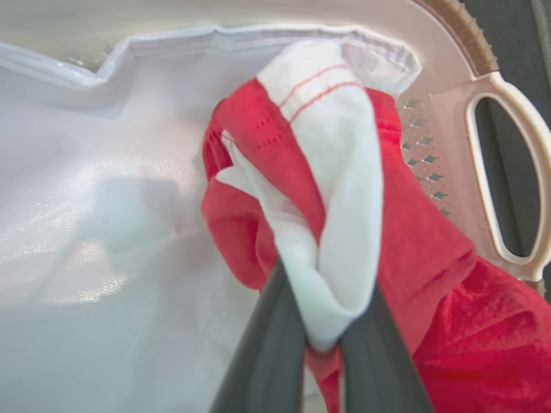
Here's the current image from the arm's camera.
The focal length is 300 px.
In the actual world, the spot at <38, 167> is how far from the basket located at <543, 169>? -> around 24.1 cm
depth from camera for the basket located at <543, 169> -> around 13.3 cm
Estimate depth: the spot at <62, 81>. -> around 12.4 cm
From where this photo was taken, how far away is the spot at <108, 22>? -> around 11.3 cm
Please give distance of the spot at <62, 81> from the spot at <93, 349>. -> around 13.3 cm
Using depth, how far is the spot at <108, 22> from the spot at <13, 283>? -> around 12.9 cm
